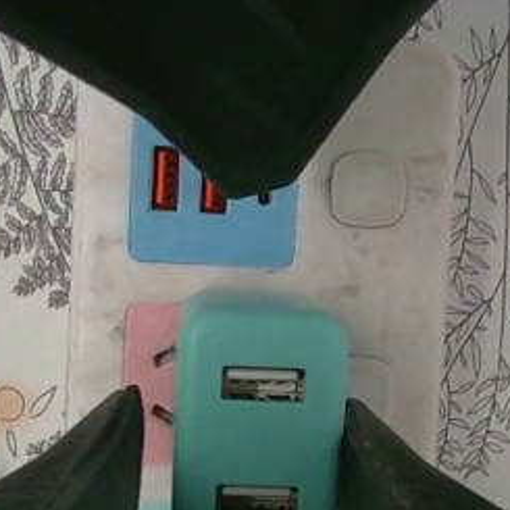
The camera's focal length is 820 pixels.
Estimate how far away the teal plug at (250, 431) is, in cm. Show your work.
Real size ~ 2.5 cm
Edges: (173, 427), (339, 436)
Size in the image = sqrt((339 - 173)**2 + (436 - 427)**2) = 166 px
Distance = focal length * real size / size in the image = 820 * 2.5 / 166 = 12.3 cm
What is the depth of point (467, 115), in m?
0.197
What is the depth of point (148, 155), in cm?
16.5
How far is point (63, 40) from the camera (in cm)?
9.1
